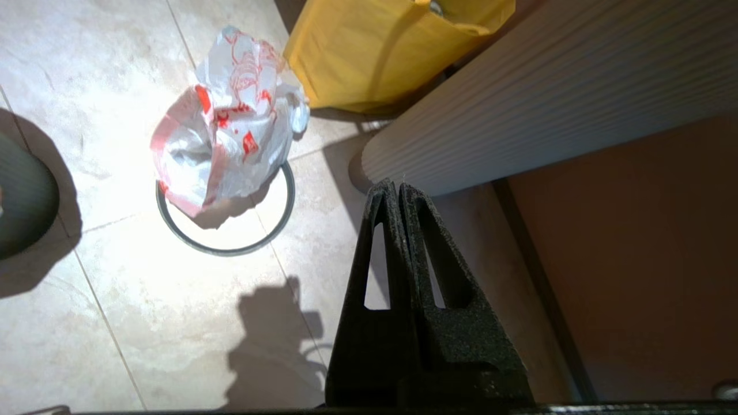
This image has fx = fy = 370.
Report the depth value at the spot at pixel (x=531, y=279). 38.8 in
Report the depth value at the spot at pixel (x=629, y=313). 29.3 in
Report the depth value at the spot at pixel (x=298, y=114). 28.2 in
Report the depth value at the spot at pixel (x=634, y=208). 26.4 in
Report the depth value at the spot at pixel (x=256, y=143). 18.7 in
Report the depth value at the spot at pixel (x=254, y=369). 27.9 in
